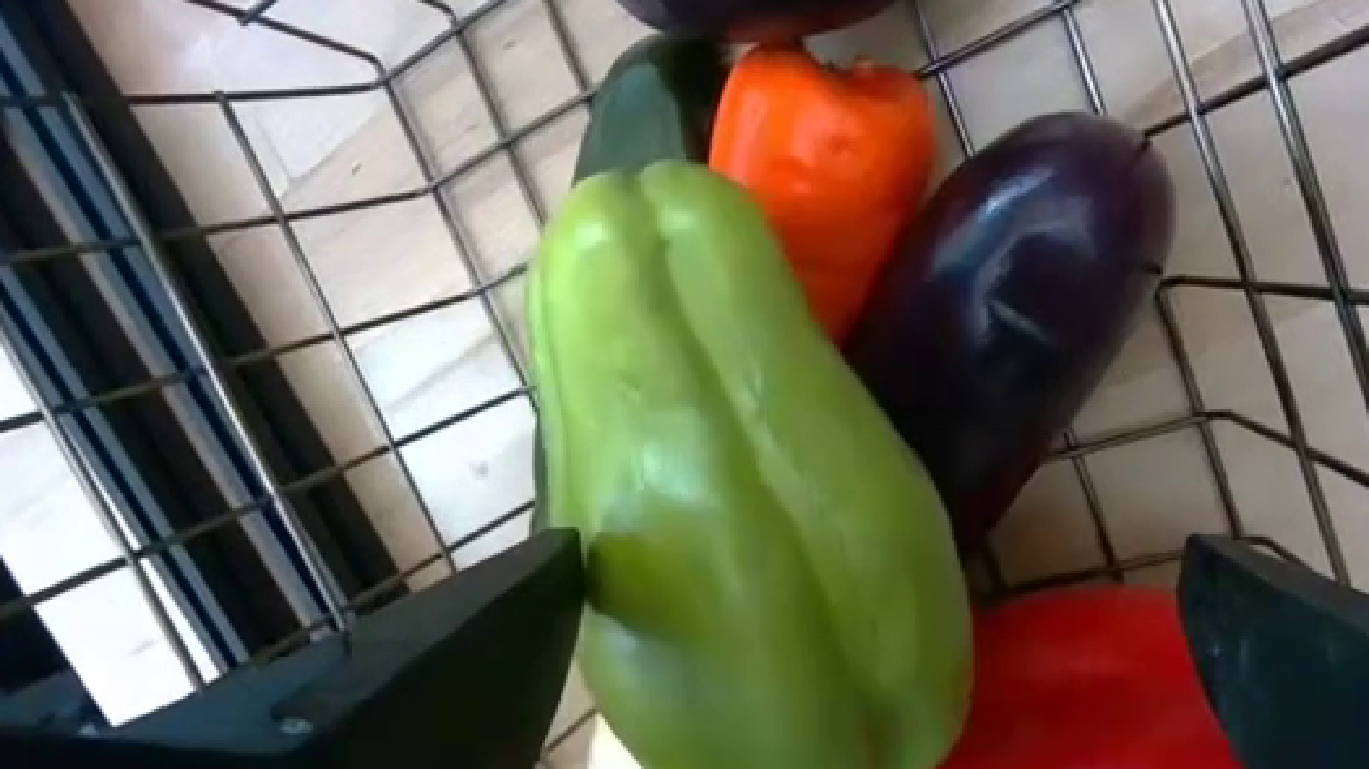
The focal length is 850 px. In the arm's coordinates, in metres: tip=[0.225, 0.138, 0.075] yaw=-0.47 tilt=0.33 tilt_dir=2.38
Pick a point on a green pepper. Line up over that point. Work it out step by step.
Green pepper: at (747, 507)
Where the gripper would land: (854, 572)
Gap right in the picture ≈ -0.014 m
Gap up in the picture ≈ 0.008 m
Picture right, in the arm's axes = (cos(yaw), sin(yaw)) = (cos(-0.47), sin(-0.47)) = (0.892, -0.453)
Picture up, in the arm's axes = (-sin(yaw), cos(yaw)) = (0.453, 0.892)
Move = gap right × picture right + gap up × picture up = -0.014 × (0.892, -0.453) + 0.008 × (0.453, 0.892) = (-0.009, 0.013) m
Target = tip + move = (0.225, 0.138) + (-0.009, 0.013) = (0.216, 0.151) m
Distance to move = √((-0.009)² + 0.013²) = 0.016 m
Lined up before moving (within 0.02 m)? 0.016 < 0.02, so yes
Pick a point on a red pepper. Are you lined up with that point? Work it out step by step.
Red pepper: at (1083, 741)
Where the gripper would land: (854, 572)
Gap right in the picture ≈ 0.032 m
Gap up in the picture ≈ -0.044 m
Picture right, in the arm's axes = (cos(yaw), sin(yaw)) = (cos(-0.47), sin(-0.47)) = (0.892, -0.453)
Picture up, in the arm's axes = (-sin(yaw), cos(yaw)) = (0.453, 0.892)
Move = gap right × picture right + gap up × picture up = 0.032 × (0.892, -0.453) + (-0.044) × (0.453, 0.892) = (0.009, -0.054) m
Target = tip + move = (0.225, 0.138) + (0.009, -0.054) = (0.234, 0.084) m
Distance to move = √(0.009² + (-0.054)²) = 0.055 m
Lined up (within 0.02 m)? 0.055 ≥ 0.02, so no
